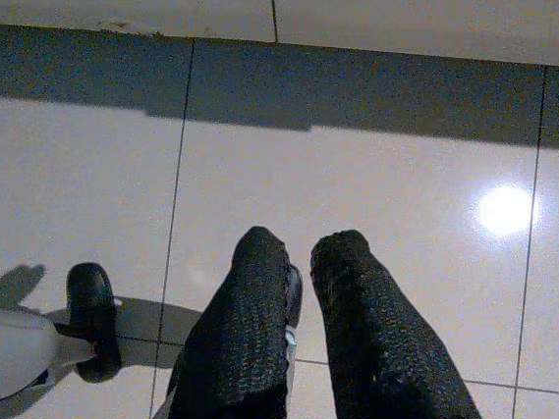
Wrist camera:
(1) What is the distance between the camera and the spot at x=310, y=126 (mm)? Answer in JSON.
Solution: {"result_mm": 650}
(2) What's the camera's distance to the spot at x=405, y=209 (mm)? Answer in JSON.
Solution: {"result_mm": 639}
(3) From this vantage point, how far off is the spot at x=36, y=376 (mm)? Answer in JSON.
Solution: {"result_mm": 425}
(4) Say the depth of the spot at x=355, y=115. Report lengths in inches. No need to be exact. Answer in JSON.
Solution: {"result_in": 26}
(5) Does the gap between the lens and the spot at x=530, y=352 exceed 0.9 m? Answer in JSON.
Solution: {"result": false}
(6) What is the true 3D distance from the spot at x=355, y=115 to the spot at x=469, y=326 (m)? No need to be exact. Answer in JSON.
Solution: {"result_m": 0.38}
